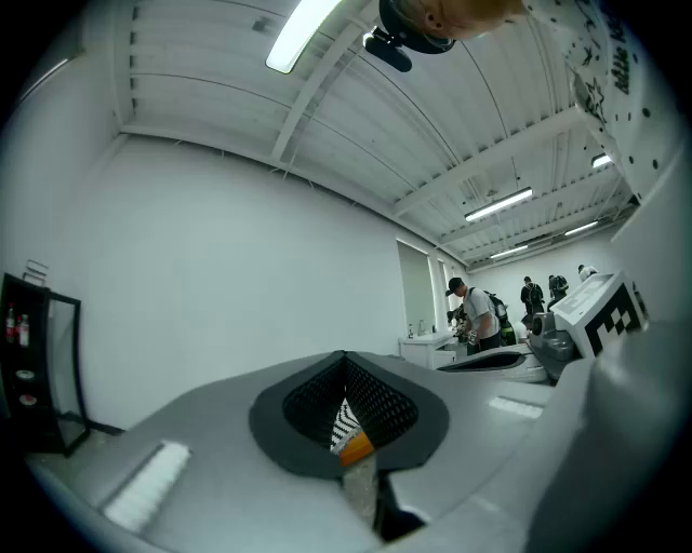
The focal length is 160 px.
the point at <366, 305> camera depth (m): 1.83
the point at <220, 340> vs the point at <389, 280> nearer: point at <220, 340>
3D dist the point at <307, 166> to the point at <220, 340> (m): 1.84
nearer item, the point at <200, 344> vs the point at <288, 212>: point at <200, 344>
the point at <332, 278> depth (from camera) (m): 1.65
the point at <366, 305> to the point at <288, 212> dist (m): 1.30
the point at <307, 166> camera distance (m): 1.58
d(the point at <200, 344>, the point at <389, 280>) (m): 2.13
